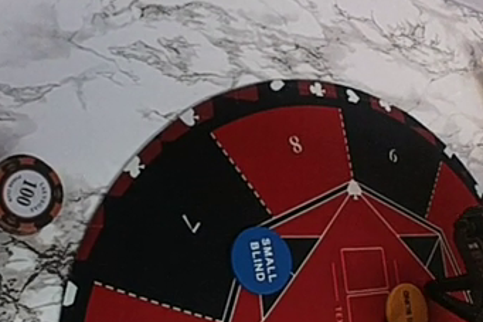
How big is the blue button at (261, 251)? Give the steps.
Physical span: about 4.8 cm
Edge pixels: (261, 227), (261, 294)
Span in pixels = 294 - 227 = 67 px
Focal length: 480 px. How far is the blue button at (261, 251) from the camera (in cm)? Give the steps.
Distance from the camera = focal length * physical span / span in pixels = 480 * 4.8 / 67 = 34.4 cm
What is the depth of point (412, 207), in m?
0.417
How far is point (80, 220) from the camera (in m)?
0.296
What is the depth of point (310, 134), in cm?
39.6
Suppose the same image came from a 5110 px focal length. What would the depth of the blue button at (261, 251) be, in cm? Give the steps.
Distance from the camera = focal length * physical span / span in pixels = 5110 * 4.8 / 67 = 366.1 cm
